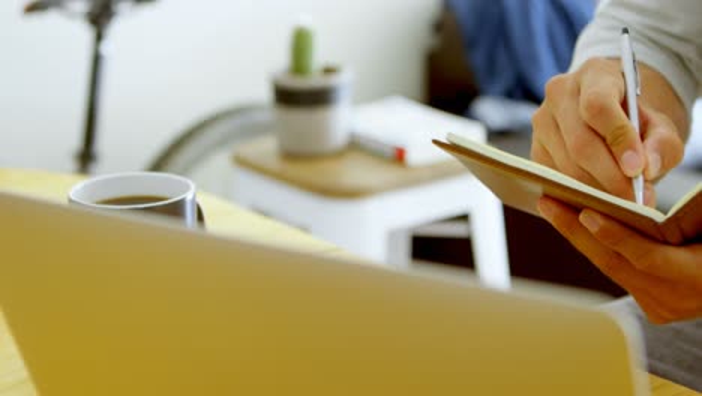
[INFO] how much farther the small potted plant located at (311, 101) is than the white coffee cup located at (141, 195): 2.4 ft
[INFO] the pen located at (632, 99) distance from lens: 3.8 ft
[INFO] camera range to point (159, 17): 7.1 ft
